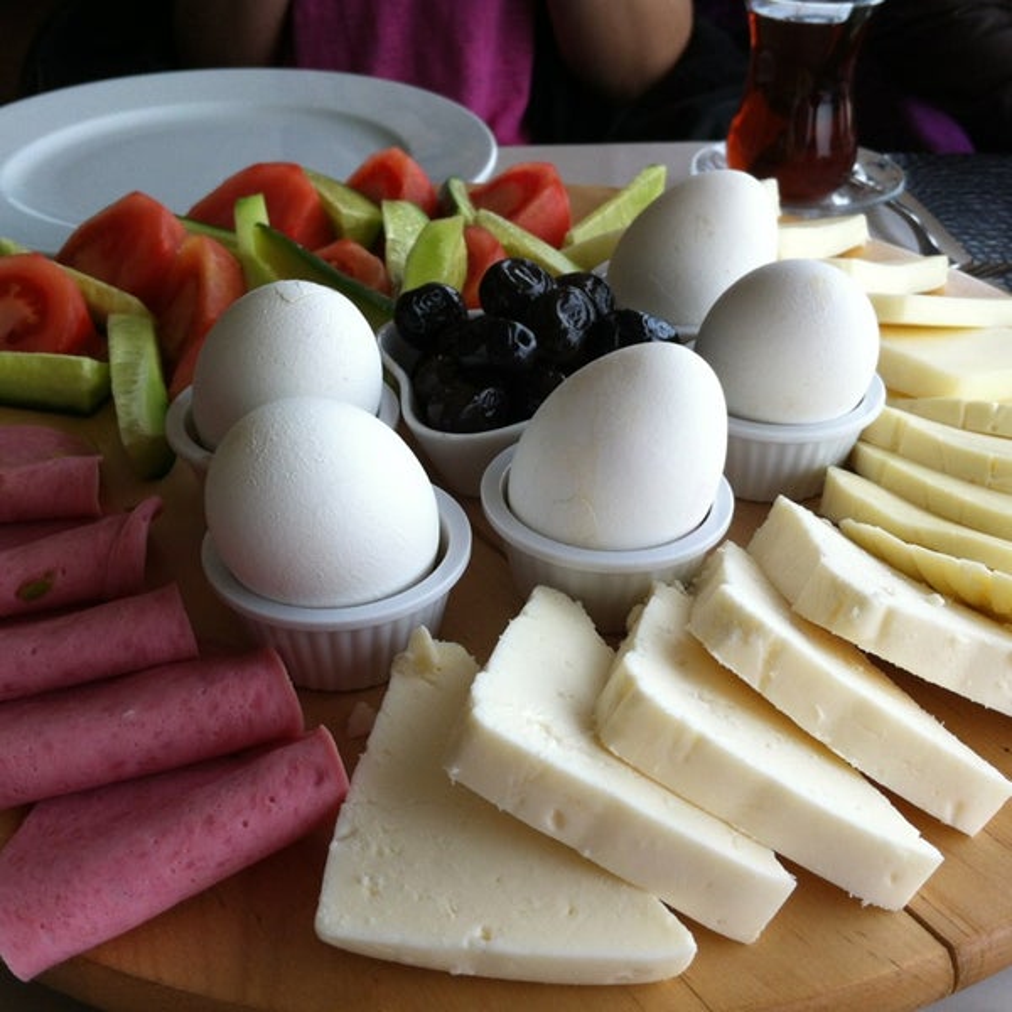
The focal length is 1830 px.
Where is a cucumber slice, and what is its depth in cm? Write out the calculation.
Location: (139, 393)
Opposite edges: (127, 314), (152, 478)
Span in the image = √((152 - 127)² + (478 - 314)²) = 166 px
Actual span ≈ 5.2 cm
Distance = focal length · actual span / span in the image = 1830 · 5.2 / 166 = 57.3 cm
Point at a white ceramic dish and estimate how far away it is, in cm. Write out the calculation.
Location: (356, 626)
Opposite edges: (258, 640), (461, 575)
Span in the image = √((461 - 258)² + (640 - 575)²) = 213 px
Actual span ≈ 5.4 cm
Distance = focal length · actual span / span in the image = 1830 · 5.4 / 213 = 46.4 cm
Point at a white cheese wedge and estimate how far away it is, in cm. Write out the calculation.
Location: (471, 862)
Opposite edges: (360, 764), (646, 980)
Span in the image = √((646 - 360)² + (980 - 764)²) = 358 px
Actual span ≈ 8.0 cm
Distance = focal length · actual span / span in the image = 1830 · 8.0 / 358 = 40.9 cm
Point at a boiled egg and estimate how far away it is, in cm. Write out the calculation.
Location: (321, 505)
Opposite edges: (211, 461), (436, 552)
Span in the image = √((436 - 211)² + (552 - 461)²) = 243 px
Actual span ≈ 6.0 cm
Distance = focal length · actual span / span in the image = 1830 · 6.0 / 243 = 45.2 cm
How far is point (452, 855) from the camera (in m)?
0.415
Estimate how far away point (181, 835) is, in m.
0.416
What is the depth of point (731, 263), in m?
0.577
